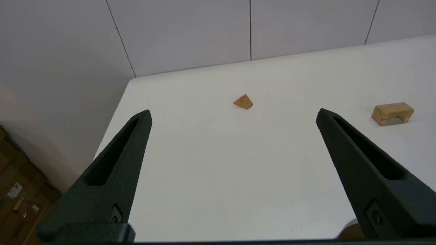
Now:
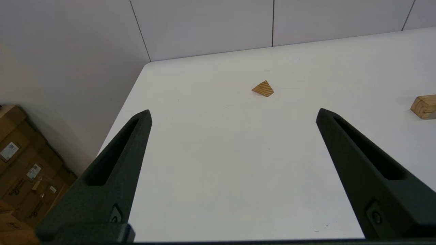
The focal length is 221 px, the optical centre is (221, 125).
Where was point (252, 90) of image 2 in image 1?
[234, 103]
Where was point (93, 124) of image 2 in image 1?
[78, 139]
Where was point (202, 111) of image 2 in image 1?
[187, 125]
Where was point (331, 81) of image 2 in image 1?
[304, 92]
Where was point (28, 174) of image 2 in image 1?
[8, 194]
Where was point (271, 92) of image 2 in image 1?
[251, 104]
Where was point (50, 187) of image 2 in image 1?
[32, 206]
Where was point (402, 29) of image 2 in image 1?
[364, 43]
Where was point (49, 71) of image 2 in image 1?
[31, 89]
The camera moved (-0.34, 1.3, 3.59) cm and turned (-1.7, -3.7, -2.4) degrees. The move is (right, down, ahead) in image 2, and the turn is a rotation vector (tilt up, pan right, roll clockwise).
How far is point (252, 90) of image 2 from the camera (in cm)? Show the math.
Same point in image 1: (234, 103)
Lens distortion: small
Without the rotation = (234, 103) rotated by (1.7, 3.7, 2.4) degrees = (250, 97)
Disparity in y = 97 - 90 = 7 px, too small to triangulate
Depth ~ 52.3 cm
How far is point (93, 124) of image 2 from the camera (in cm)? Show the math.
Same point in image 1: (78, 139)
Lens distortion: small
Without the rotation = (78, 139) rotated by (1.7, 3.7, 2.4) degrees = (97, 127)
Disparity in x = 97 - 93 = 4 px, too small to triangulate
Depth ~ 90.9 cm
